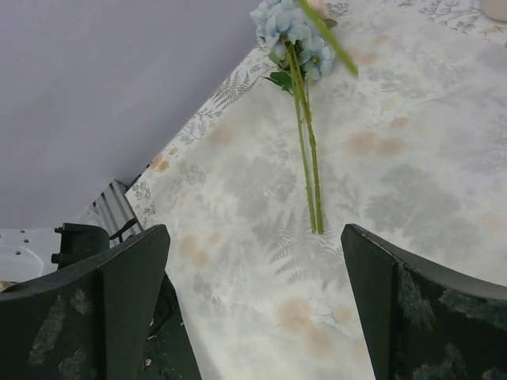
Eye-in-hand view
### How much more must the gripper move forward for its fingers to be level with the green stem located at 295,67? Use inches. Just the number.
16.3

### left or right of the jaws: the green stem located at 295,67
right

